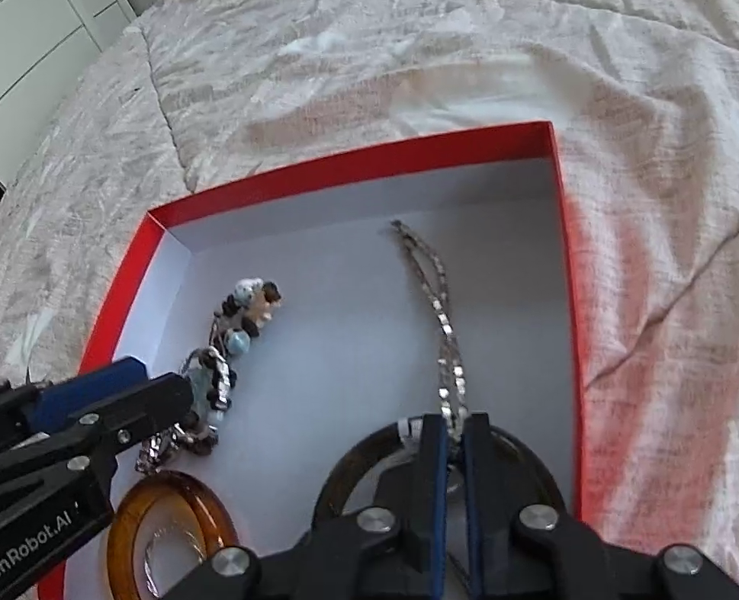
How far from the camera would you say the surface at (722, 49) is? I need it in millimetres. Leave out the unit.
169
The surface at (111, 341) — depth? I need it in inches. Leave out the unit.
8.1
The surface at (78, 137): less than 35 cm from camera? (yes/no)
No.
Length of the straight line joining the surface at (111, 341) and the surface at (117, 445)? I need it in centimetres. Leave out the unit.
9.2
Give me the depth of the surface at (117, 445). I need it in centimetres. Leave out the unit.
12.9
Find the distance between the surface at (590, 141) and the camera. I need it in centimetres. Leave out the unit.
18.0
